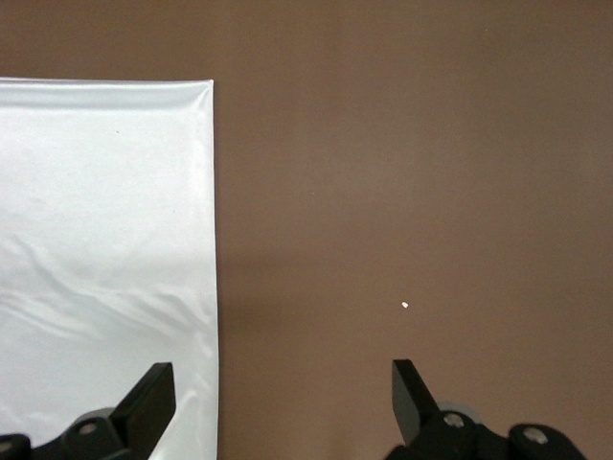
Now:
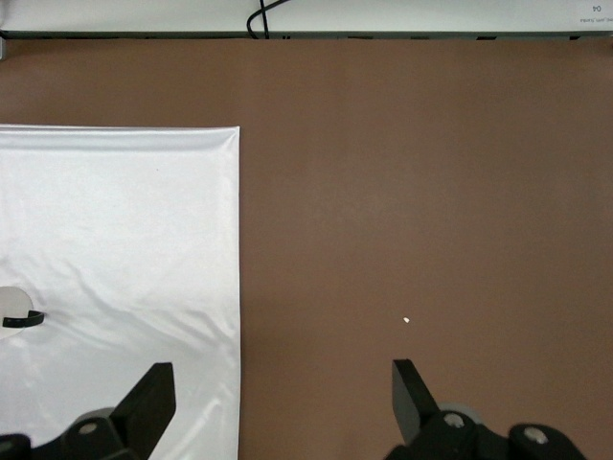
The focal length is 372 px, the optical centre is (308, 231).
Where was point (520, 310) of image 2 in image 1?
[532, 294]
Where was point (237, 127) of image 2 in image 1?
[210, 81]
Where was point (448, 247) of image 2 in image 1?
[455, 224]
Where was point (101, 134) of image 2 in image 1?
[48, 88]
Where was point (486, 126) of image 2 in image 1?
[504, 82]
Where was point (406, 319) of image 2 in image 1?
[405, 304]
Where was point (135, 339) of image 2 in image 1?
[99, 326]
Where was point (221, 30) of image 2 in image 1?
out of view
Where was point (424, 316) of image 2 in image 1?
[425, 301]
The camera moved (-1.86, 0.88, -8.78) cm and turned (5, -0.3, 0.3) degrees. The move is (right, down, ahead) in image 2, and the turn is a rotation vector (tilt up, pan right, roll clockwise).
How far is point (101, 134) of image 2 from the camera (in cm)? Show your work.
Match in image 1: (48, 88)
Lens distortion: small
Corrected for the turn = (48, 88) rotated by (-5, 0.3, -0.3) degrees = (58, 126)
Shift in x = 58 - 101 = -43 px
Pixels from centre = 58 - 308 = -250 px
Depth = (focal length × move right - pixels from centre × move ahead) / shift = (372 × (-1.86) - (-250) × (-8.78)) / (-43) = (-691.92 - 2195) / (-43) = -2886.92 / (-43) = 67.1 cm
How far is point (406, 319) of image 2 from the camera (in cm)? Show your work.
Match in image 1: (405, 304)
Lens distortion: small
Corrected for the turn = (405, 304) rotated by (-5, 0.3, -0.3) degrees = (410, 338)
Shift in y = 338 - 319 = 19 px
Pixels from centre = 338 - 231 = 107 px
Depth = (focal length × move down - pixels from centre × move ahead) / shift = (372 × 0.88 - 107 × (-8.78)) / 19 = (327.36 - (-939.46)) / 19 = 1266.82 / 19 = 66.7 cm
